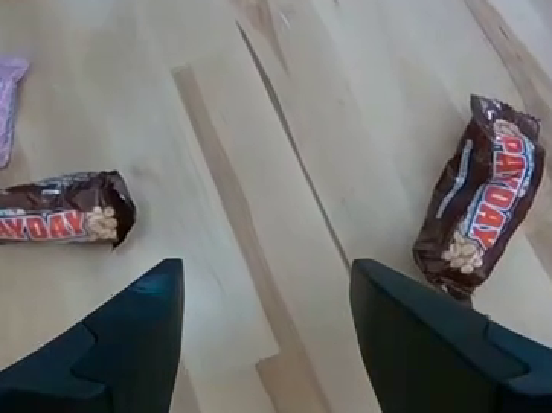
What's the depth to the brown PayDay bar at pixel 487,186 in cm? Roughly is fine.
22cm
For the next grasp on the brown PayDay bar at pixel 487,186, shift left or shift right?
right
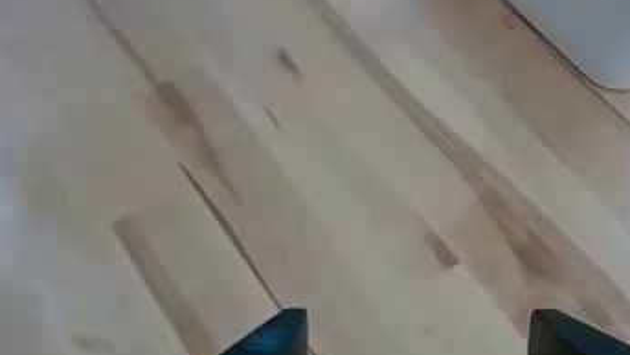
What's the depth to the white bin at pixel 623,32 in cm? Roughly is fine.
32cm
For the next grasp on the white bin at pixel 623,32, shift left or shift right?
right
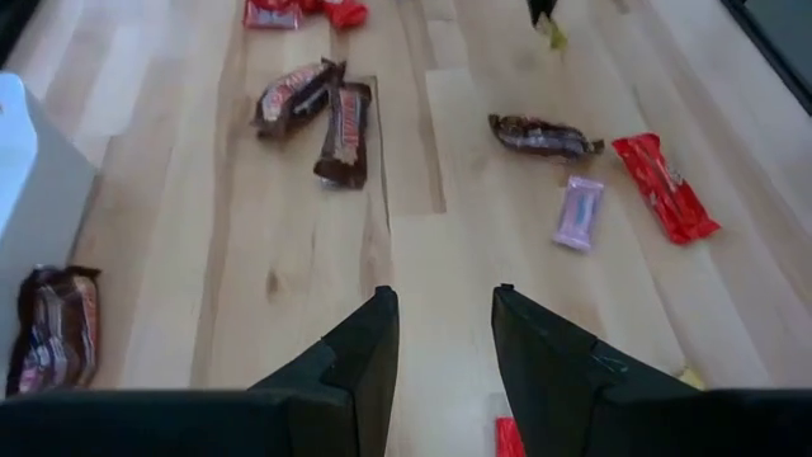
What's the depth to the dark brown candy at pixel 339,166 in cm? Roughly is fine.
31cm
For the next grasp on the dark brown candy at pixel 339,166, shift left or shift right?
left
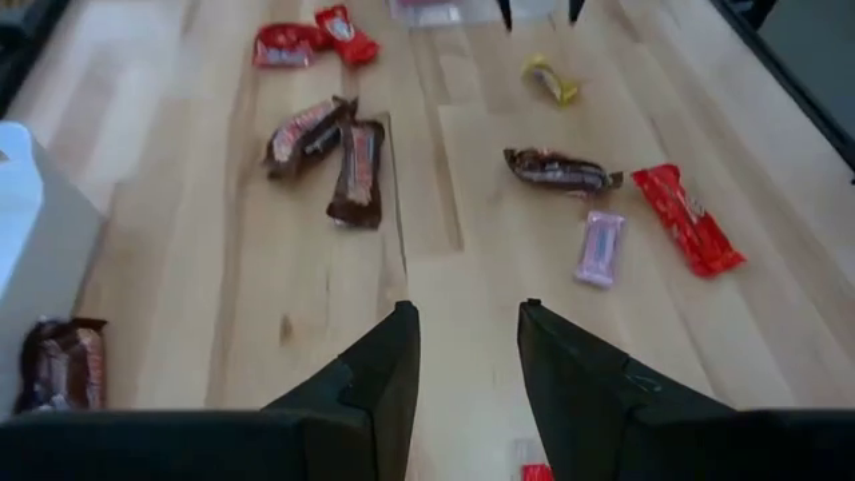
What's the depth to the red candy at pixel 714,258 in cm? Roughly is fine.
29cm
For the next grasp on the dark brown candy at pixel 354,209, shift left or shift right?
left
